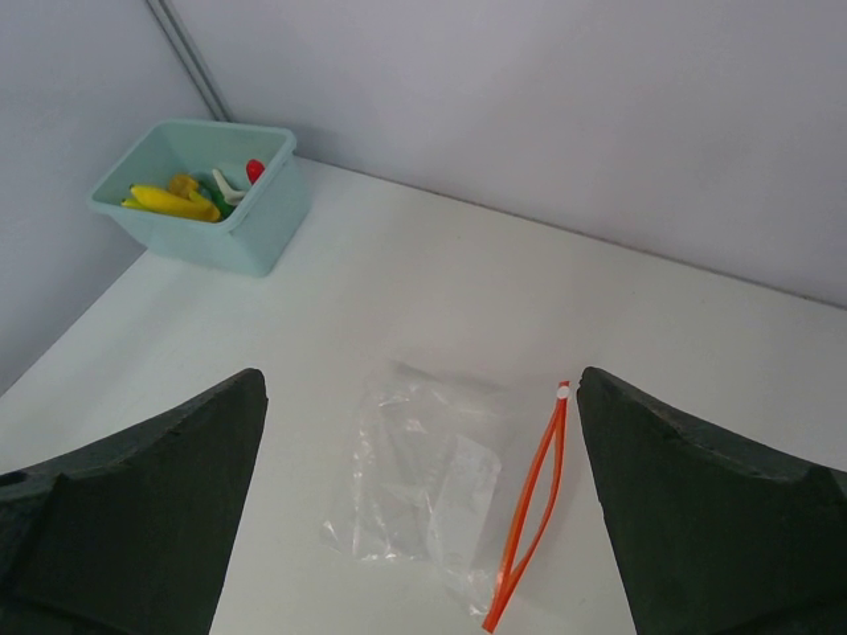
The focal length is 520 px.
1. Which side of the frame should the arm head for if it wants to touch the teal bin near (245, 244): left or right?
left
2. If the camera pans steadily, which direction, right or left, keeps the teal bin near (245, 244) in view the longest?
left
